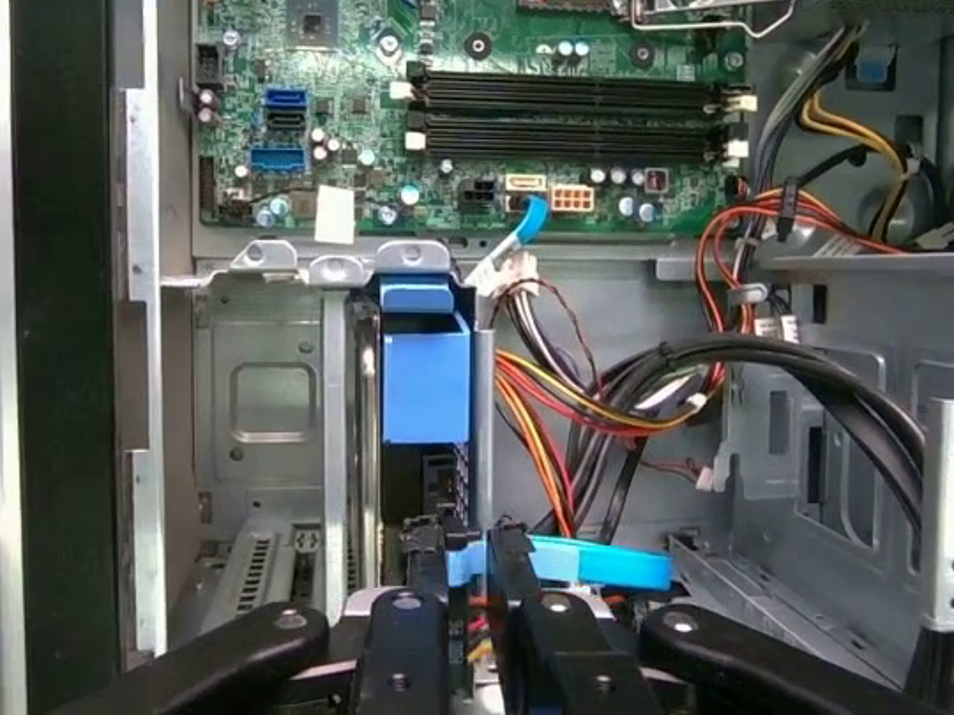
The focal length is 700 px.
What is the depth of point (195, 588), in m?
0.260
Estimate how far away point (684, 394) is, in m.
0.313
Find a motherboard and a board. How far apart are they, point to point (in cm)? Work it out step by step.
Motherboard: pixel (417, 45), depth ≈ 29.9 cm
Board: pixel (343, 57), depth ≈ 29.5 cm
Offset in the image plane ≈ 3.2 cm
Depth offset = 29.9 - 29.5 = 0.4 cm
Total distance = √(offset in the image plane² + depth offset²) = √(3.2² + 0.4²) = 3.2 cm
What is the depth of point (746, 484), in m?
0.280
